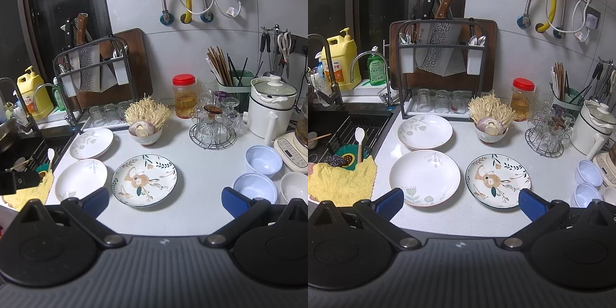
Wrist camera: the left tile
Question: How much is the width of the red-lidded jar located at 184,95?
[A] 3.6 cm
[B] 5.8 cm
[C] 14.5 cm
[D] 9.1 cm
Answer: [D] 9.1 cm

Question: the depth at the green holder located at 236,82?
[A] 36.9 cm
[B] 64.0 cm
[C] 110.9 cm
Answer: [B] 64.0 cm

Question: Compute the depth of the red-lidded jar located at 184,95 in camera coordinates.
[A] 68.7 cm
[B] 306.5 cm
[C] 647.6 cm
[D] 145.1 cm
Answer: [A] 68.7 cm

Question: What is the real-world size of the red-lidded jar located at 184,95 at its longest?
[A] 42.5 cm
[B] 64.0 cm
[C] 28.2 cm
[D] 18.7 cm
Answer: [D] 18.7 cm

